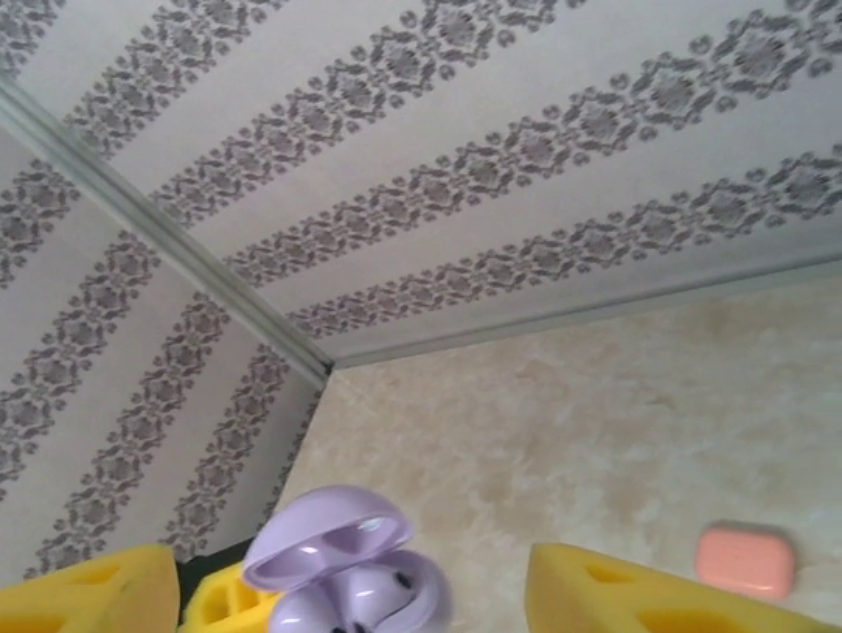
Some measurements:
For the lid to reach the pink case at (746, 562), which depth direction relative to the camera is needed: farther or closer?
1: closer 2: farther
2: farther
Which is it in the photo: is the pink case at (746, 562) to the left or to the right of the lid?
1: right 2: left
1: right
